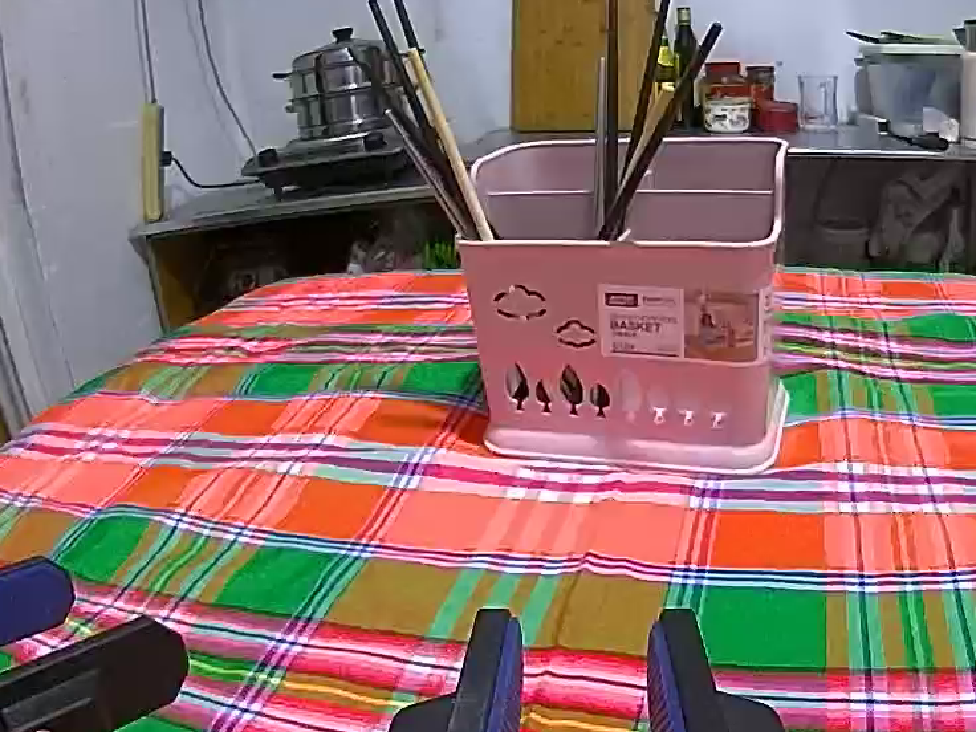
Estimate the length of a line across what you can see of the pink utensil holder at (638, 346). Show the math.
Real size ≈ 13.8 cm
Edge pixels: (471, 305), (772, 304)
Size in the image = √((772 - 471)² + (305 - 304)²) = 301 px
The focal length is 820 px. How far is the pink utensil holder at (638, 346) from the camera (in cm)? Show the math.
Depth = focal length × real size / size in the image = 820 × 13.8 / 301 = 37.6 cm
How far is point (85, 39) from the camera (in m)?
1.201
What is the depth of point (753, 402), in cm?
36.0
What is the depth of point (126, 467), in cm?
41.5
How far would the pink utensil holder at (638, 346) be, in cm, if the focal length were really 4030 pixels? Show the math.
Depth = focal length × real size / size in the image = 4030 × 13.8 / 301 = 184.8 cm
